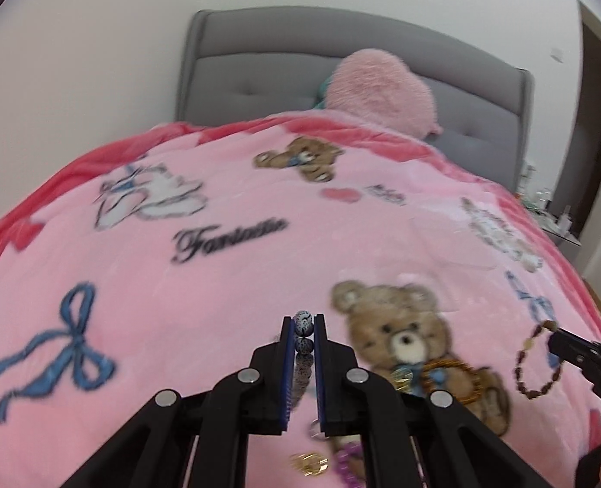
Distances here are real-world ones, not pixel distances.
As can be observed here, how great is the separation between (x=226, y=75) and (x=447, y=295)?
1107mm

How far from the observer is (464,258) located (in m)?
0.367

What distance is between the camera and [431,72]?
0.810 m

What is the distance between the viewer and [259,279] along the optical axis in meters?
0.293

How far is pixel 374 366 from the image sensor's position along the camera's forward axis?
0.215 meters

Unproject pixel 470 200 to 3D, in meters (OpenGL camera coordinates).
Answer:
(0.457, 0.127, -0.610)

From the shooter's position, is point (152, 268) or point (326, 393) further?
point (152, 268)

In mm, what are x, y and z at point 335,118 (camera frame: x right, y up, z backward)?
(103, 383, -744)

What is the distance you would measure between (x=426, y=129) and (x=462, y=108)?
24.4cm

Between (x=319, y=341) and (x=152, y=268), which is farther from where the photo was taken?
(x=152, y=268)

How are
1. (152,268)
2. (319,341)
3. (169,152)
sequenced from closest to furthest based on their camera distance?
(319,341) < (152,268) < (169,152)

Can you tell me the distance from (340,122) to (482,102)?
68.6cm

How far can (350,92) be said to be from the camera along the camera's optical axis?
0.743 meters

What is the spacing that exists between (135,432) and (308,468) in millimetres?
146

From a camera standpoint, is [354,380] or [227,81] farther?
[227,81]

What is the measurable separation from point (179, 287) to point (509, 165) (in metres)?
1.257

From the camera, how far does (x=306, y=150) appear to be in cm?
64.4

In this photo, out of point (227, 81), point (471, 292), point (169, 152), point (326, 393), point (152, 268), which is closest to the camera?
point (326, 393)

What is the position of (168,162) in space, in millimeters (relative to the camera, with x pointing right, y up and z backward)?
(-292, 185, -519)

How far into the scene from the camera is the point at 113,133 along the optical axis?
0.698m

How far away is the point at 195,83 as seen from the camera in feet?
3.107

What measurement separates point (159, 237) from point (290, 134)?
475 millimetres

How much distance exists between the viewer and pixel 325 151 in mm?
649
